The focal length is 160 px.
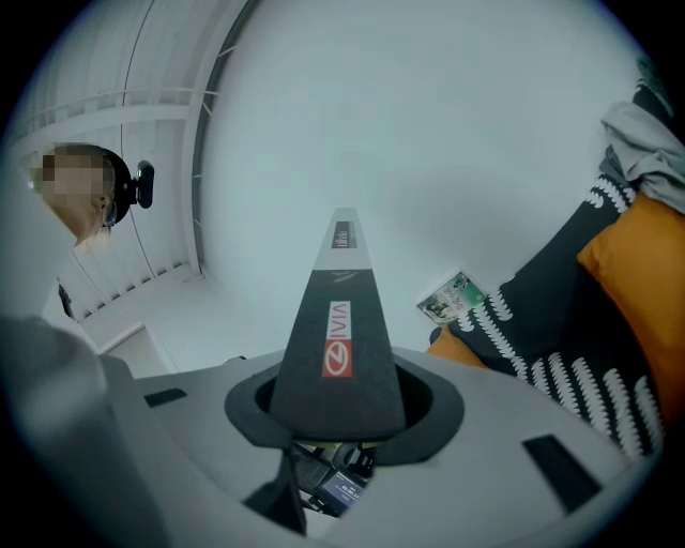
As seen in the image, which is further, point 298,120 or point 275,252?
point 275,252

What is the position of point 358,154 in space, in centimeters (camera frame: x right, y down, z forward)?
(4.8, -40.1, 50.3)

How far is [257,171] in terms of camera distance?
0.765 metres

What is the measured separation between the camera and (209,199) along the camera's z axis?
3.896 feet

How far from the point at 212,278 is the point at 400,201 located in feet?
8.093

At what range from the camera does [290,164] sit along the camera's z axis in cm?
64.9

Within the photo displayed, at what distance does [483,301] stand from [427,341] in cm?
30.9

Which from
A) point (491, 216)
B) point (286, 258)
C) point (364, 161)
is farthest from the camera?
point (286, 258)

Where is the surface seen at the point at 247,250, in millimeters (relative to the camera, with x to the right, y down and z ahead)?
(-720, -127, 1099)

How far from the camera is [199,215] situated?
1.432m

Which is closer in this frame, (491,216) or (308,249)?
(491,216)

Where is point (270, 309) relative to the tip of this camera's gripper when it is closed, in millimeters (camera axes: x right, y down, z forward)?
(-619, 301, 1168)

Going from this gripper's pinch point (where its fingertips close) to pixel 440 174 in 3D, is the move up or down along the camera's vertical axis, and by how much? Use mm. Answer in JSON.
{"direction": "up", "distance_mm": 336}

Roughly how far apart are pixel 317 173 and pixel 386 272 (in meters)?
0.494

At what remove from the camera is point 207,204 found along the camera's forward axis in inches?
48.92

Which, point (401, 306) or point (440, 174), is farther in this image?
point (401, 306)

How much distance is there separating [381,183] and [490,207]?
0.358 metres

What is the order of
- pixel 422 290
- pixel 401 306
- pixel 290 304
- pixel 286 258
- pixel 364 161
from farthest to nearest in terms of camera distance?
pixel 290 304 → pixel 286 258 → pixel 401 306 → pixel 422 290 → pixel 364 161

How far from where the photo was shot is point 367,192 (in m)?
0.545

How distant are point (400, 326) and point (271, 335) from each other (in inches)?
53.84

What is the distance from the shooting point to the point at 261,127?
636 millimetres

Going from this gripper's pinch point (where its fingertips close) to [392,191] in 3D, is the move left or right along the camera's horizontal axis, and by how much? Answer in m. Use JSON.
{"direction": "right", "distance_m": 0.168}

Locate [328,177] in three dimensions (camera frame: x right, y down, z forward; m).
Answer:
(-0.065, -0.361, 0.592)

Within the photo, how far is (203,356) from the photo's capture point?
1.346m

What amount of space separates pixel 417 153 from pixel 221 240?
5.460ft

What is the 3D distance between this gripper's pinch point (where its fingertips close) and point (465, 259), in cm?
55.0

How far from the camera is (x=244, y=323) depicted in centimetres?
182.0
